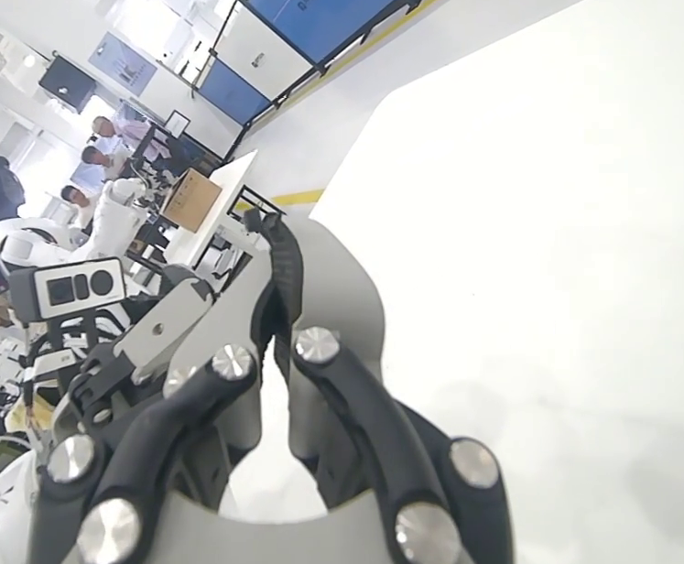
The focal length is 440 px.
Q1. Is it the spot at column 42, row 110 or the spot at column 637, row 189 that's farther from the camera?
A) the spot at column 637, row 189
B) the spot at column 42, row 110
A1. B

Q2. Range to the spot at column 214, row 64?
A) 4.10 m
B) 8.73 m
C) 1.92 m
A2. A

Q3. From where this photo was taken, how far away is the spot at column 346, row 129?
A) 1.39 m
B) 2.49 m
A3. B

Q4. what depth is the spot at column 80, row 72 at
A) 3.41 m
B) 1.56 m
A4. A

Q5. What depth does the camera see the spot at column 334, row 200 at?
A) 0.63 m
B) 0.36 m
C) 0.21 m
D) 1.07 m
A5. A

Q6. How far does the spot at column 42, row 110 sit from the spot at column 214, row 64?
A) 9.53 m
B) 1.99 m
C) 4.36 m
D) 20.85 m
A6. B

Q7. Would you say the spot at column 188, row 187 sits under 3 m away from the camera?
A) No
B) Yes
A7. B

